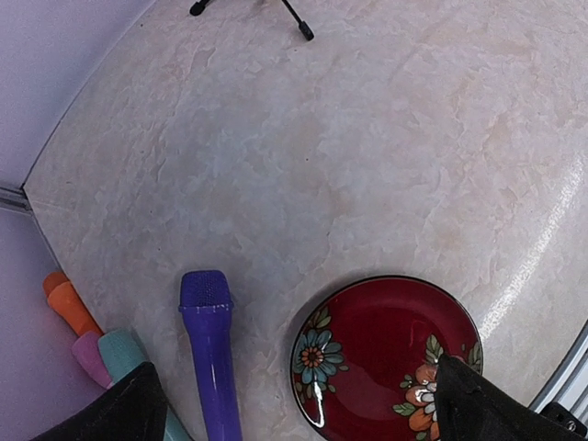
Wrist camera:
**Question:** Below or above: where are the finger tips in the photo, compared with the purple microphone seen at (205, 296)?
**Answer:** Below

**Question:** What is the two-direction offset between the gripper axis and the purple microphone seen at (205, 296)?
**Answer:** Left by 2.9 inches, down by 3.2 inches

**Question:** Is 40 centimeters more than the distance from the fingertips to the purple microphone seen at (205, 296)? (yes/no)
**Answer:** Yes

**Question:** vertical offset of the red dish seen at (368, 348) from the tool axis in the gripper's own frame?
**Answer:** Down by 4.7 inches

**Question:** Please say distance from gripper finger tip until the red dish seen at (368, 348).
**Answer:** 7.0 inches

